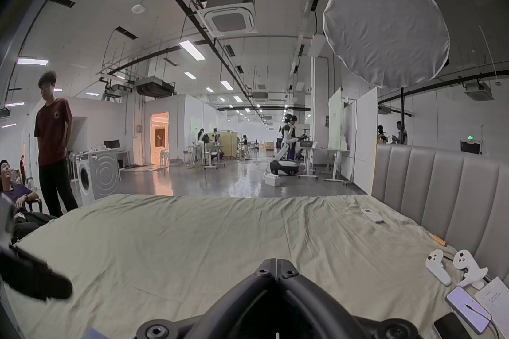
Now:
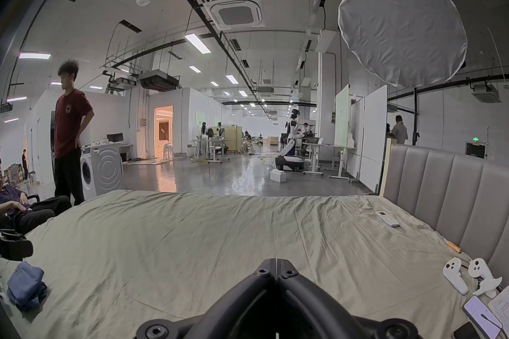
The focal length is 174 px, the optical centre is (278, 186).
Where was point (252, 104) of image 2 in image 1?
[247, 110]
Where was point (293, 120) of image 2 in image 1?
[287, 124]
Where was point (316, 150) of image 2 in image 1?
[310, 153]
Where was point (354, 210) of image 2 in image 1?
[340, 208]
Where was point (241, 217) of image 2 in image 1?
[232, 216]
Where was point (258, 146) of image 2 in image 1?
[254, 151]
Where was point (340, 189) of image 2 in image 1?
[335, 191]
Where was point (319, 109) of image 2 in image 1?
[313, 113]
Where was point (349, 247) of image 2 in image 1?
[331, 241]
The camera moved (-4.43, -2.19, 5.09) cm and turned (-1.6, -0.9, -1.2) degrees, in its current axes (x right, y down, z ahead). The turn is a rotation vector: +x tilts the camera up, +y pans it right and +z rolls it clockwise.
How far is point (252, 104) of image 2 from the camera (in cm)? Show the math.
In image 1: (247, 110)
Lens distortion: too large to triangulate
Estimated depth: about 707.8 cm
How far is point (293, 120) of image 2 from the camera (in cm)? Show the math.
In image 1: (287, 124)
Lens distortion: small
Corrected for the turn = (287, 124) rotated by (1.6, 0.9, 1.2) degrees = (291, 119)
Disparity in x = 291 - 293 = -2 px, too small to triangulate
Estimated depth: about 398.9 cm
